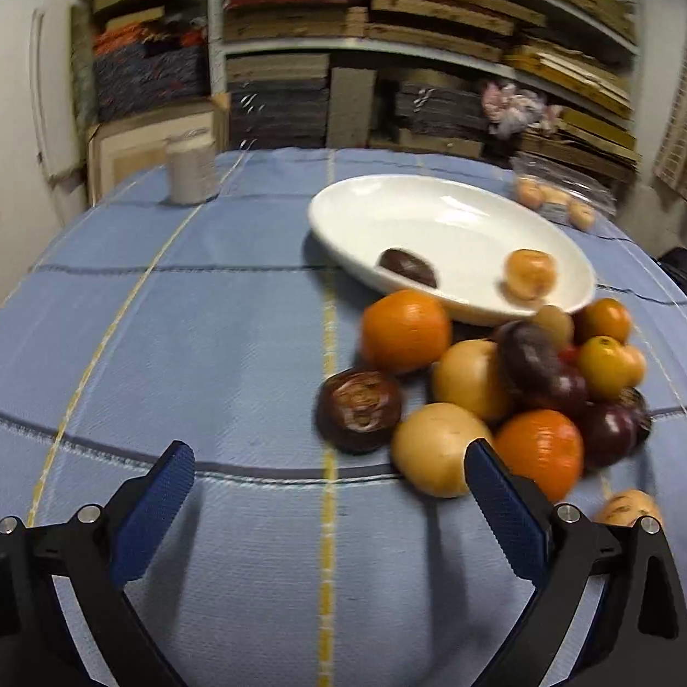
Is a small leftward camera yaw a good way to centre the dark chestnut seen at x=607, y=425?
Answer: No.
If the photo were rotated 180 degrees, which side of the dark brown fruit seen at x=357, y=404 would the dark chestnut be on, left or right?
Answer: Left.
